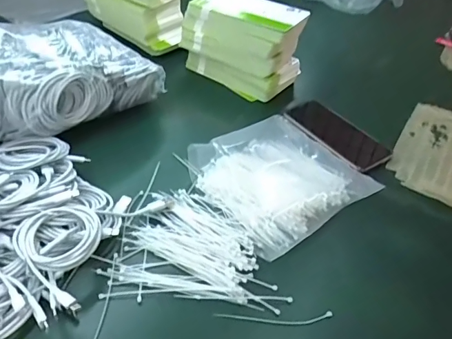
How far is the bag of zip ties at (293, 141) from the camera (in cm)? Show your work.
Opposite edges: (191, 144), (287, 252)
Actual size ≈ 19.0 cm
Size in pixels = sqrt((287 - 191)^2 + (252 - 144)^2) = 144 px
Focal length ≈ 420 px
Depth = focal length * actual size / size in pixels = 420 * 19.0 / 144 = 55.4 cm
